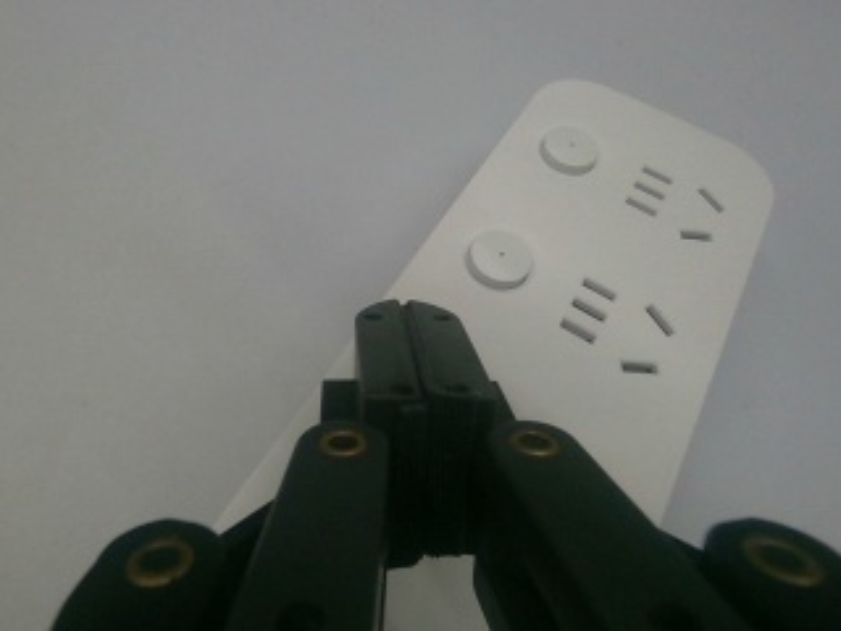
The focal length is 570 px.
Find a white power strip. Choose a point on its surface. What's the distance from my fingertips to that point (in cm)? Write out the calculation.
Where the fingertips would meet: pixel (383, 348), depth ≈ 11.2 cm
White power strip: pixel (584, 256), depth ≈ 13.4 cm
Ahead = object depth - fingertip depth = 13.4 - 11.2 = 2.2 cm
Right of the fingertips ≈ 4.9 cm
Down from the fingertips ≈ -2.0 cm
Distance = √(ahead² + right² + down²) = √(2.2² + 4.9² + (-2.0)²) = 5.7 cm
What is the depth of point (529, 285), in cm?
12.9
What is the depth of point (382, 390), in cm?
7.7
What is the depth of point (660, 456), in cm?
11.1
